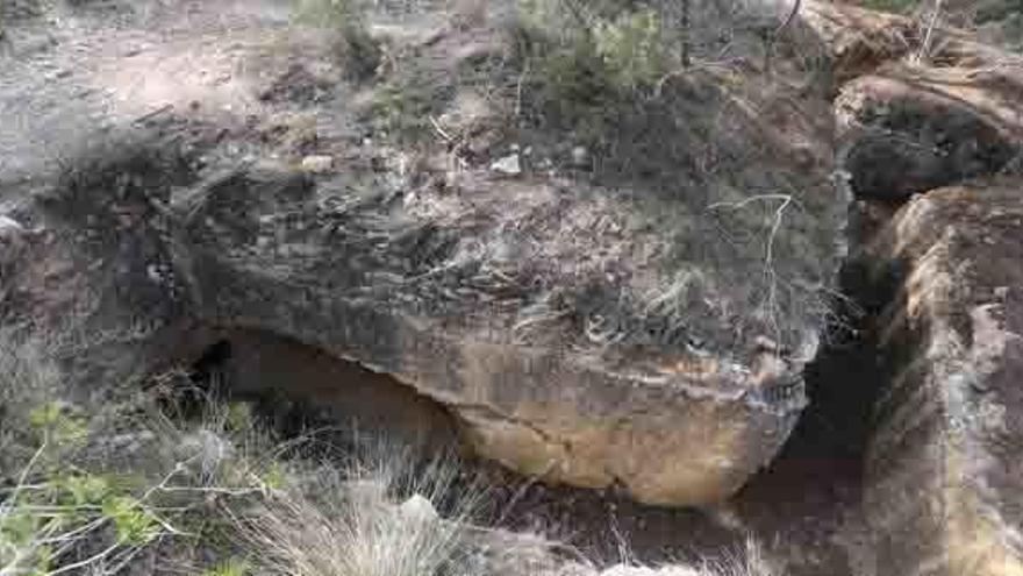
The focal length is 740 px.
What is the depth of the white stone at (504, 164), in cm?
329.7
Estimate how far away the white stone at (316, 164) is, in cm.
325.0
